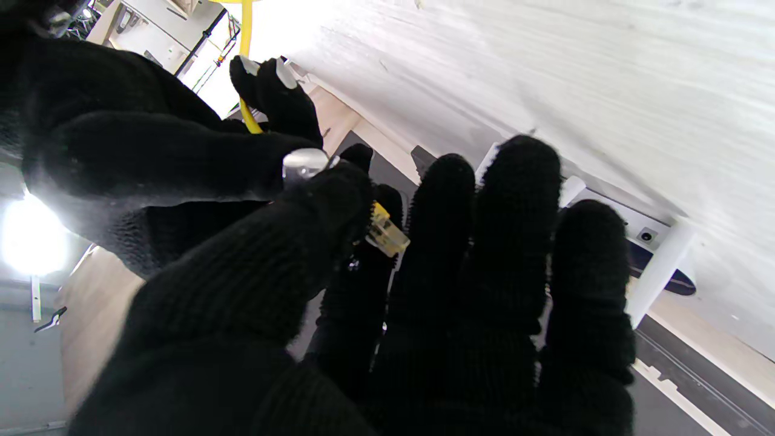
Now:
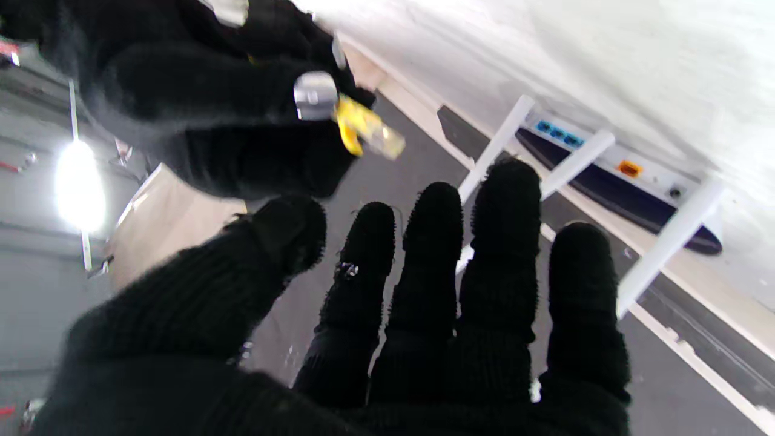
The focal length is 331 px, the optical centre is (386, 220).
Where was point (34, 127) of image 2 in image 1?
out of view
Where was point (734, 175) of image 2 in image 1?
[701, 221]
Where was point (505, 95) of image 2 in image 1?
[477, 141]
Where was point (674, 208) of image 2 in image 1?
[649, 252]
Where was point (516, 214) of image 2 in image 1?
moved
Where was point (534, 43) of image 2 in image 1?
[503, 96]
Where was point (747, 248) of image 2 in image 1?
[718, 287]
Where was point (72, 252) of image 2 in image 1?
[19, 302]
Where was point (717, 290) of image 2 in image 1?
[692, 325]
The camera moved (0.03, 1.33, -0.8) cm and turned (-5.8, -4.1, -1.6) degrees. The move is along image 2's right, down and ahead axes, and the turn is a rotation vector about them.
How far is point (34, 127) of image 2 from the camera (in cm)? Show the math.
Same point in image 1: out of view, so can't triangulate
Depth ≈ 269.1 cm
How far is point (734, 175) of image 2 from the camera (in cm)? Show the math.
Same point in image 1: (701, 221)
Lens distortion: small
With the camera's turn undone = (701, 221) rotated by (5.8, 4.1, 1.6) degrees = (751, 196)
Disparity in y = 196 − 175 = 21 px
Pixels from centre = 196 − 220 = -24 px
Depth = (focal length × move down − pixels from centre × move ahead) / disparity = (331 × 1.33 − (-24) × (-0.8)) / 21 = (440.23 − 19.2) / 21 = 421.03 / 21 = 20.0 cm
